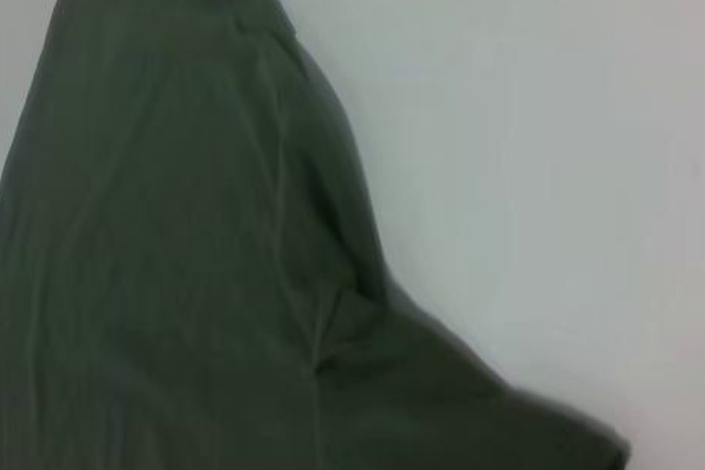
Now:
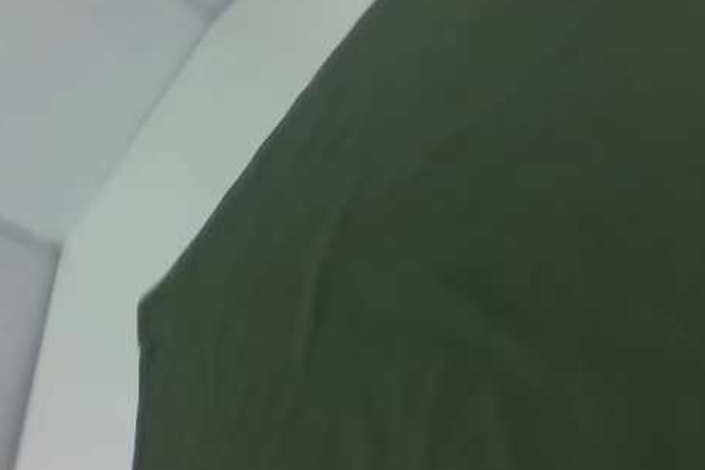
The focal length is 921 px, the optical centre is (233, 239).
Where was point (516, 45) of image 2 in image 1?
[118, 125]
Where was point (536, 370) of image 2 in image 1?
[168, 409]
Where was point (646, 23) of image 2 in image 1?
[182, 95]
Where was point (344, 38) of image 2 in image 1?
[16, 136]
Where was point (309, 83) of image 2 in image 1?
[2, 182]
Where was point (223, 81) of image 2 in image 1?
out of view
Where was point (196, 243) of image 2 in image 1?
out of view
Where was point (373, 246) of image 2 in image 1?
[63, 326]
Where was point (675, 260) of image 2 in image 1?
[224, 293]
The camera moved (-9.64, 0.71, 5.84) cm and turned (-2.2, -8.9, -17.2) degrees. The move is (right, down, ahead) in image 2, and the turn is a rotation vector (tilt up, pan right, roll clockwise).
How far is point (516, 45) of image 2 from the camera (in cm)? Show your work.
Match in image 1: (118, 125)
Lens distortion: small
Without the rotation = (118, 125) rotated by (2.2, 8.9, 17.2) degrees = (303, 82)
Parallax in x = 303 - 516 = -213 px
Pixels from centre = 303 - 233 = 70 px
Depth = (focal length * move right - pixels from centre * move ahead) / parallax = (921 * (-9.64) - 70 * 5.84) / (-213) = (-8878.44 - 408.8) / (-213) = -9287.24 / (-213) = 43.6 cm
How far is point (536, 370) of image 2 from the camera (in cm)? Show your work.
Match in image 1: (168, 409)
Lens distortion: small
Without the rotation = (168, 409) rotated by (2.2, 8.9, 17.2) degrees = (267, 367)
Parallax in x = 267 - 536 = -269 px
Pixels from centre = 267 - 233 = 34 px
Depth = (focal length * move right - pixels from centre * move ahead) / parallax = (921 * (-9.64) - 34 * 5.84) / (-269) = (-8878.44 - 198.56) / (-269) = -9077 / (-269) = 33.7 cm
